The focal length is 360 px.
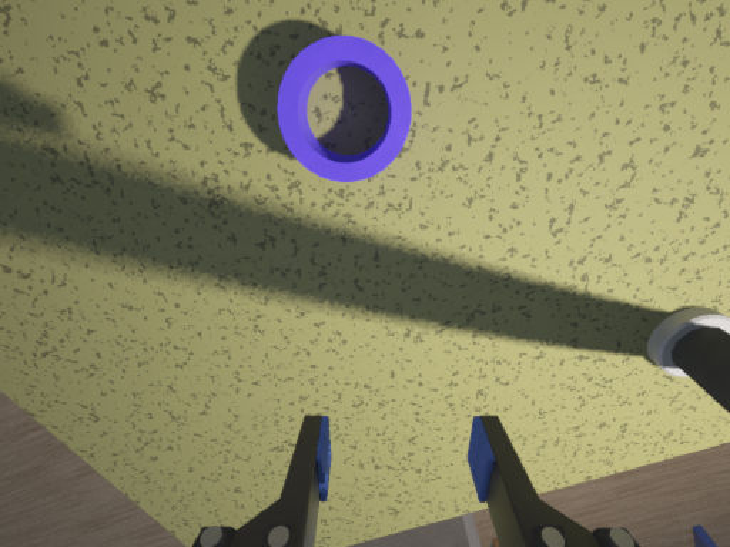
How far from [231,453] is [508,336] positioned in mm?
430

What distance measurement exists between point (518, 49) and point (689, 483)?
257.0 cm

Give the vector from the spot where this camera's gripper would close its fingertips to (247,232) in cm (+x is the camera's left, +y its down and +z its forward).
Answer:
(13.8, -9.8, 26.7)

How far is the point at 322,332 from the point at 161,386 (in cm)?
23.7

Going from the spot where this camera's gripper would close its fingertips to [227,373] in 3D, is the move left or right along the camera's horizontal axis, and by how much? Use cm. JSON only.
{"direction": "left", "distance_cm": 19.1}

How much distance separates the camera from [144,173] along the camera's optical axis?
0.36 metres

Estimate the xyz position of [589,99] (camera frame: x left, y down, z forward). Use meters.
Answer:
(-0.204, -0.159, 0.328)

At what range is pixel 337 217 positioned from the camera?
0.38 metres

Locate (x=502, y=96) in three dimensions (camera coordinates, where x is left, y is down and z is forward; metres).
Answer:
(-0.125, -0.161, 0.328)

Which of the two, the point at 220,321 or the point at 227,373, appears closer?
the point at 220,321

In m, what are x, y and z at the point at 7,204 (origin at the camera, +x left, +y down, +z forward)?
(0.372, -0.072, 0.375)

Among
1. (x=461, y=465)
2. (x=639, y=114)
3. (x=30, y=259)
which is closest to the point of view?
(x=639, y=114)

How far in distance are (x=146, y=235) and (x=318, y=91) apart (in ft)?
0.78

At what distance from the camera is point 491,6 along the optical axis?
0.981ft

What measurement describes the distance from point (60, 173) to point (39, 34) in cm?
11.9

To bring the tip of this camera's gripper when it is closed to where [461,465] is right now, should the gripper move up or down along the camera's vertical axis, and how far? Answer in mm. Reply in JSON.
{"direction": "down", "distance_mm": 234}

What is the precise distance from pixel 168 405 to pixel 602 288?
0.57m

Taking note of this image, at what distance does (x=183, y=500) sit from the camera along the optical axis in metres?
0.58

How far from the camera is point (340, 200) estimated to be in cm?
37.0

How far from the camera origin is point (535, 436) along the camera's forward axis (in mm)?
514

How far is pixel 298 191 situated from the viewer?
1.203 feet

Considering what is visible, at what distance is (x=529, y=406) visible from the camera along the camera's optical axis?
0.49 m

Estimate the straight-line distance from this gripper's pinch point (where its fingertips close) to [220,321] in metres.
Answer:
0.37

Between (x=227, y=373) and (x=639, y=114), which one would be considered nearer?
(x=639, y=114)

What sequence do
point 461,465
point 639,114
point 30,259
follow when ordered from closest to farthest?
point 639,114 < point 30,259 < point 461,465

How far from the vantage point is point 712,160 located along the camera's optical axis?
35.0cm
